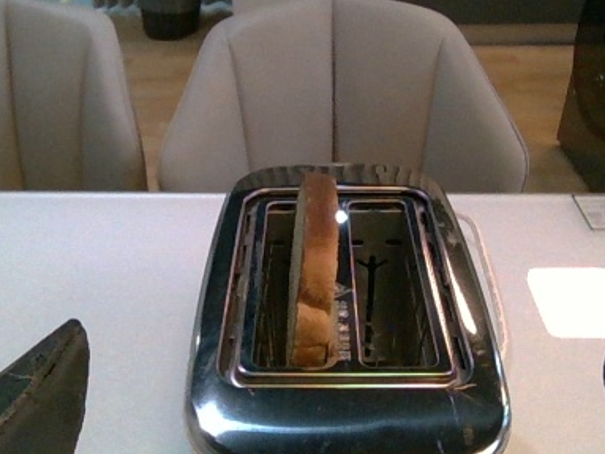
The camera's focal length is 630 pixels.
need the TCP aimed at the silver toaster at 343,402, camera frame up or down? down
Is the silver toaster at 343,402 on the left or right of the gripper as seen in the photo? right
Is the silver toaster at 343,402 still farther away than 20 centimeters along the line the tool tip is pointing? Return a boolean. False
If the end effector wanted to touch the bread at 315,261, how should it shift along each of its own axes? 0.2 centimeters right, then 11.5 centimeters down, then 18.5 centimeters forward
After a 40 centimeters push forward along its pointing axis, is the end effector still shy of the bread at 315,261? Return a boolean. False
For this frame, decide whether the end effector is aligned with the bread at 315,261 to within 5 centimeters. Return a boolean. False
